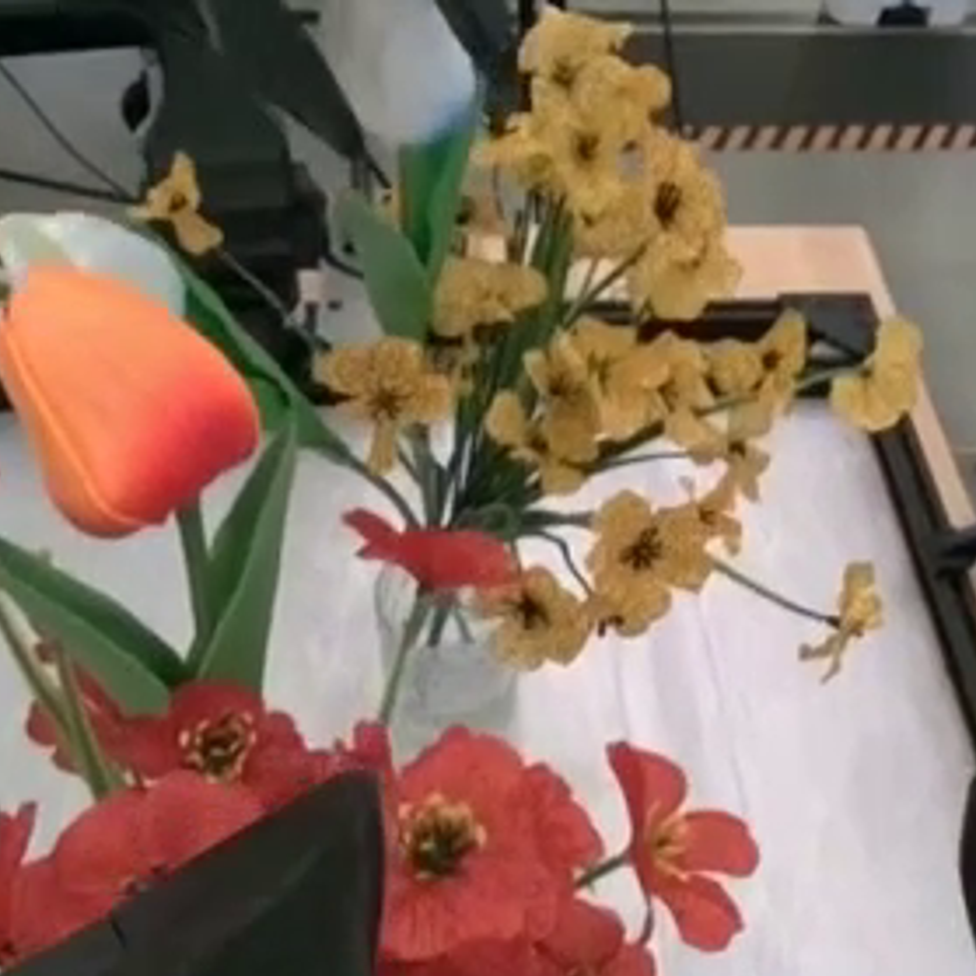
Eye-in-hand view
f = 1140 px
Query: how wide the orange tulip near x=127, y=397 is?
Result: around 4.1 cm
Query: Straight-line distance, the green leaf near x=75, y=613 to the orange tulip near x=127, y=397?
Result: around 4.8 cm
